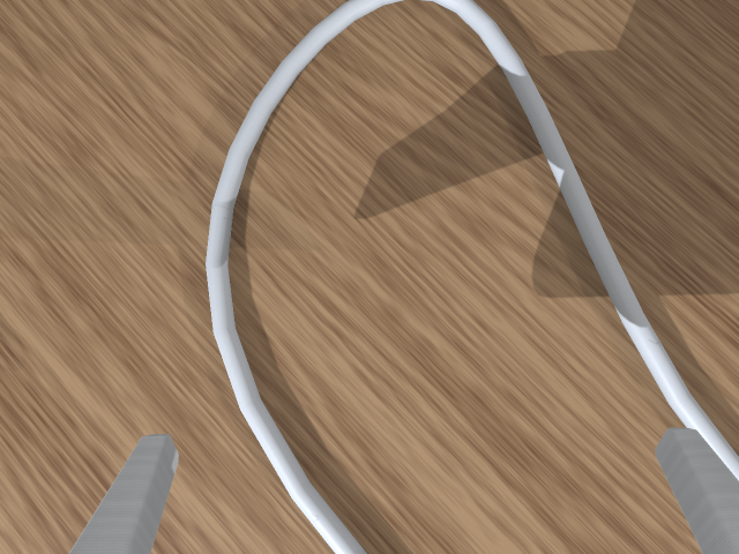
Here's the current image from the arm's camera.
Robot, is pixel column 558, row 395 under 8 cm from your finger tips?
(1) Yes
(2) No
1
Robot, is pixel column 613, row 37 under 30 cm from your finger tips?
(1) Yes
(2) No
1
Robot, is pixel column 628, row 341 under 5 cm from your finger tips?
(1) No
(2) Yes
1
